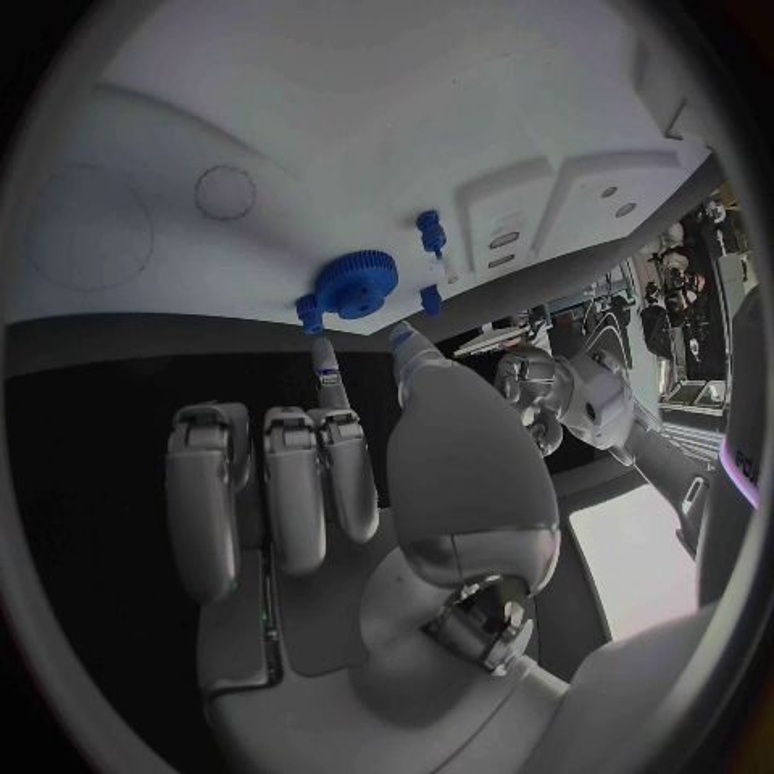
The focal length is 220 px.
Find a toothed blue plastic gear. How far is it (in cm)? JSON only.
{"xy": [355, 286], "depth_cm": 13.1}
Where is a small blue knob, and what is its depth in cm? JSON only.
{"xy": [434, 237], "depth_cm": 10.3}
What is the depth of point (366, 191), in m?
0.080
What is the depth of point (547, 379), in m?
0.216
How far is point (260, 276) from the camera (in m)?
0.107
